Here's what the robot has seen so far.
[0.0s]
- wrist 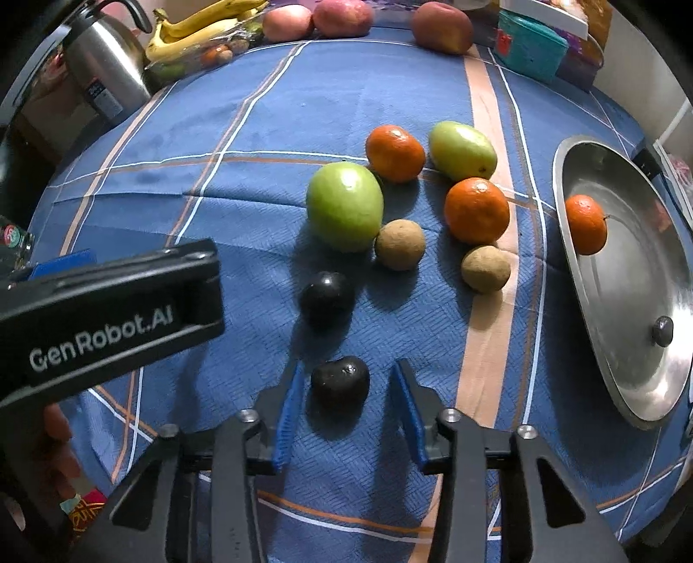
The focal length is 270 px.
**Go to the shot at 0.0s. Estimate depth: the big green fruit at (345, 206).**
Roughly 11.3 cm.

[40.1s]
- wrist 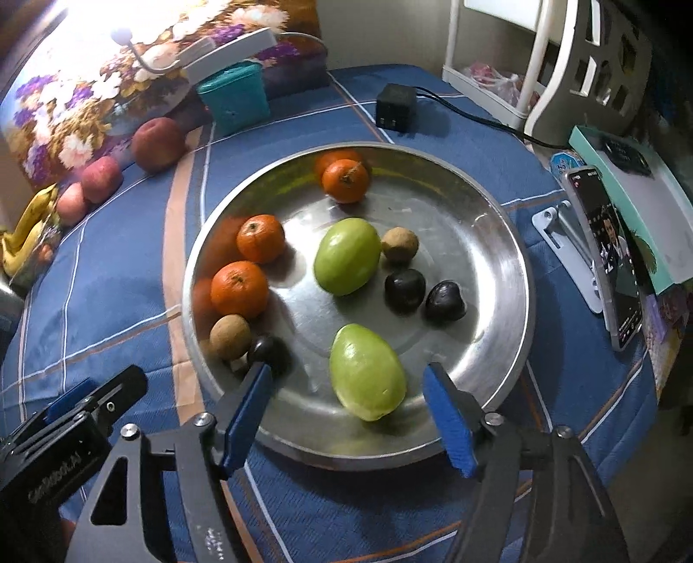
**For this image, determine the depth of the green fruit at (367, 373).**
Roughly 12.6 cm.

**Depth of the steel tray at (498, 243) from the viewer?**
Roughly 16.6 cm.

